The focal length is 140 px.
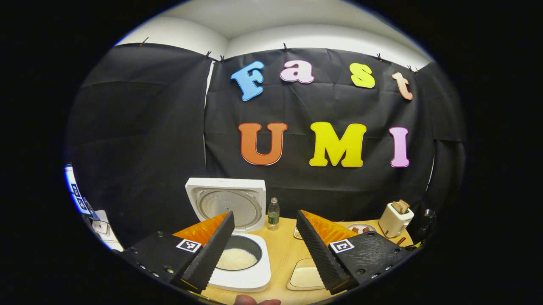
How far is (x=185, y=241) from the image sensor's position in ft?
0.211

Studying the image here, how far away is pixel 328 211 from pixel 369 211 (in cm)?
30.5

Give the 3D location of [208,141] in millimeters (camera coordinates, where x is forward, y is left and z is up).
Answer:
(872, 433, 95)

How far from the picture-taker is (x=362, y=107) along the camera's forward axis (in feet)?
2.069

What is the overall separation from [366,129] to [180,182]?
1.192 meters

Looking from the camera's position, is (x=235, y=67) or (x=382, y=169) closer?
(x=382, y=169)

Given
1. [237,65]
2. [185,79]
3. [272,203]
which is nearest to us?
[272,203]

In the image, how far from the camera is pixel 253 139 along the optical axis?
839 millimetres

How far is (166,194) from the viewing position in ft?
1.968

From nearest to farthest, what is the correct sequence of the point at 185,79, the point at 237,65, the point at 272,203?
1. the point at 272,203
2. the point at 185,79
3. the point at 237,65

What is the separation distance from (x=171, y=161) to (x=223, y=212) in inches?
21.82

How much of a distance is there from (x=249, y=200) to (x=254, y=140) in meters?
0.550

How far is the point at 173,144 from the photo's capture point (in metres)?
0.656

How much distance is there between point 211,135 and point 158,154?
0.401 metres

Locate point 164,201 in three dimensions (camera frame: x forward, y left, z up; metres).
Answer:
(0.577, 0.640, -0.330)

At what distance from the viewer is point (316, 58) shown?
646mm

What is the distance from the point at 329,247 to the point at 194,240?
0.102 metres

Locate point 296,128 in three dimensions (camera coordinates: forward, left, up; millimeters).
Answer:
(773, -152, 171)

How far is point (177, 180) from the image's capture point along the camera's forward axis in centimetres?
68.0

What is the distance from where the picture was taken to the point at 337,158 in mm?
710

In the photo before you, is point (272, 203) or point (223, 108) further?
point (223, 108)

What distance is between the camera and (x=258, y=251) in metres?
0.307
